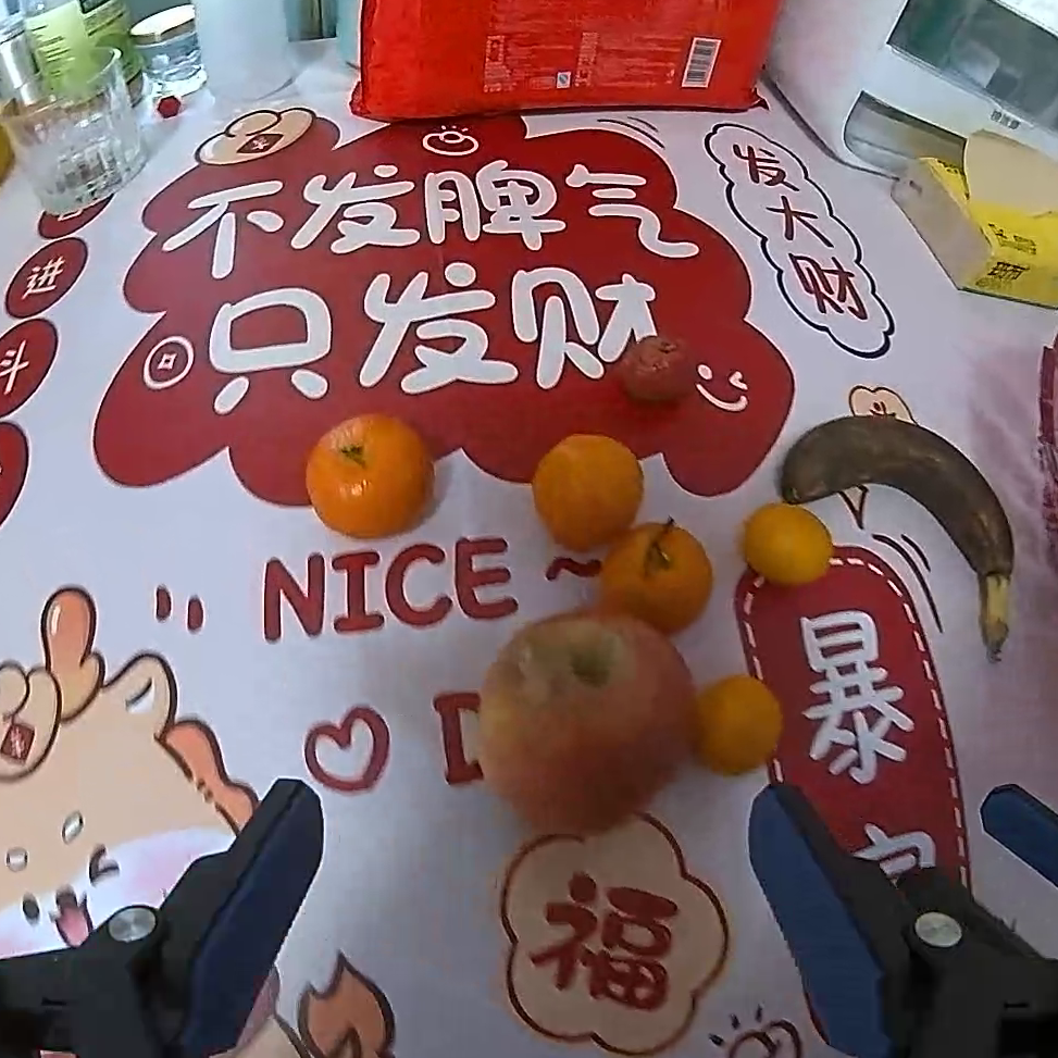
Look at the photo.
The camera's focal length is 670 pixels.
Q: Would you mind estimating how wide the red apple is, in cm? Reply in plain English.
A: Just about 6.4 cm.
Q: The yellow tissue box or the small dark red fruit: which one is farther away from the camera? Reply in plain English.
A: That's the yellow tissue box.
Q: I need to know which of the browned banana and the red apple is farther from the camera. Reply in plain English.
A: The more distant is the browned banana.
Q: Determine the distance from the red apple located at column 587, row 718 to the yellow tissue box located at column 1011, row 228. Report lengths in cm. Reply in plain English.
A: I get 44.1 cm.
